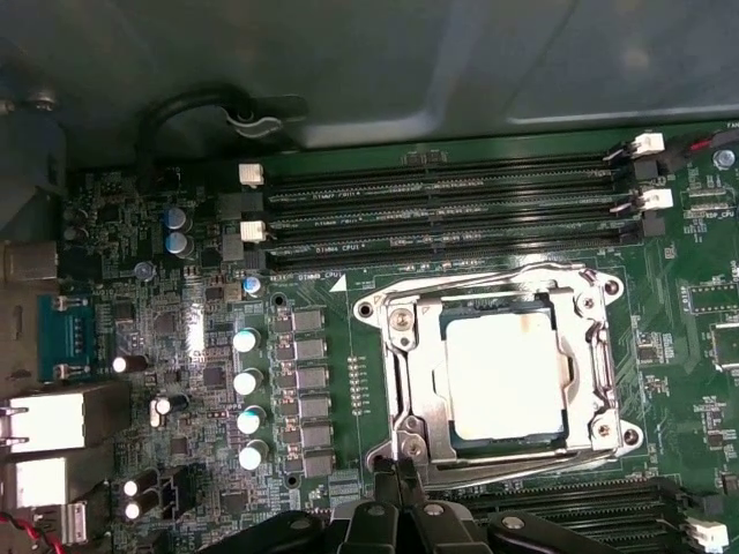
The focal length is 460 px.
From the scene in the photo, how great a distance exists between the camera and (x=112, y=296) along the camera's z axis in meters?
0.171

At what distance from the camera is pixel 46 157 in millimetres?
131

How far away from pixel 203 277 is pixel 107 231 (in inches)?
1.63

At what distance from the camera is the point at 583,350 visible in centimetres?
16.5

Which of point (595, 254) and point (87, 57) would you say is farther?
point (595, 254)

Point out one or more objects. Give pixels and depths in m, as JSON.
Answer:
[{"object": "silvery cpu cover", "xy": [407, 347], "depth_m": 0.165}]

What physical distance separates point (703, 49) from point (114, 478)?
23.8 cm

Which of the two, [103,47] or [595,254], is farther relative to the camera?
[595,254]

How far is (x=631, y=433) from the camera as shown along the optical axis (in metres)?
0.170

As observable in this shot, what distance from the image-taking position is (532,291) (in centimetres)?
16.9

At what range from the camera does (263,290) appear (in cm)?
16.8

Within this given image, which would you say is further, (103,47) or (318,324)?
(318,324)

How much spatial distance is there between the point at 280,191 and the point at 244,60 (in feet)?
0.178

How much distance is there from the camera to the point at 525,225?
17.3 cm

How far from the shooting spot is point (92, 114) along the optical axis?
0.454 feet

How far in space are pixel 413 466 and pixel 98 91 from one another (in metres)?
0.150

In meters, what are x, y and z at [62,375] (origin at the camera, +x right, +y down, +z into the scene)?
(-0.110, 0.033, 0.162)

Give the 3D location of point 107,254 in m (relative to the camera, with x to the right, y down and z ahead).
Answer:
(-0.100, -0.011, 0.172)
